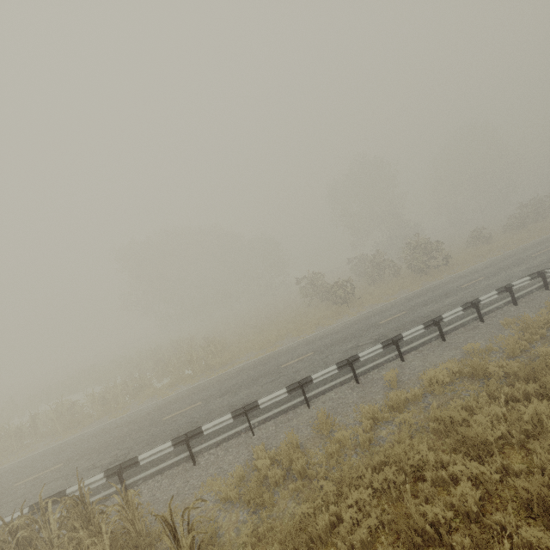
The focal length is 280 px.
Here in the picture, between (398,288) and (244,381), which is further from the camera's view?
(398,288)

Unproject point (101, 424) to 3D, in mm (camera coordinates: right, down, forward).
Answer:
(-9367, 8112, 14875)

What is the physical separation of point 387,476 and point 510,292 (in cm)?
1070

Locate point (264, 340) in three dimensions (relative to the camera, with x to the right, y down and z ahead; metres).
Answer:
(-0.80, 4.89, 20.45)

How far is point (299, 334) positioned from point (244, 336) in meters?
7.88

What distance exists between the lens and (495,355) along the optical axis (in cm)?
879

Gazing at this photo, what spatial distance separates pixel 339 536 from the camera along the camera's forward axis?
482 cm

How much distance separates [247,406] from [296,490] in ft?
11.1

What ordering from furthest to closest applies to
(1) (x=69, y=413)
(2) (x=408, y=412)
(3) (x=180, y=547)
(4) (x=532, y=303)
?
(1) (x=69, y=413) > (4) (x=532, y=303) > (2) (x=408, y=412) > (3) (x=180, y=547)

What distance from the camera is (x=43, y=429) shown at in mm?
19469

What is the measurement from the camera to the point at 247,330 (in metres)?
27.4

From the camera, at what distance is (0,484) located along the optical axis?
1158 centimetres

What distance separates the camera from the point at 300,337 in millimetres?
18938

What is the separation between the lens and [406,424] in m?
6.97

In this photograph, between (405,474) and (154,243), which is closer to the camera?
(405,474)

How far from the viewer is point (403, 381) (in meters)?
9.12

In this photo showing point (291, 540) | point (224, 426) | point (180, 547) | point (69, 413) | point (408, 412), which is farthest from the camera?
point (69, 413)

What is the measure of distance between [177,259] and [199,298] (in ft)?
25.0

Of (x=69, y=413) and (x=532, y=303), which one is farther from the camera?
(x=69, y=413)

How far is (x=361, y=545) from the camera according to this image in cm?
469
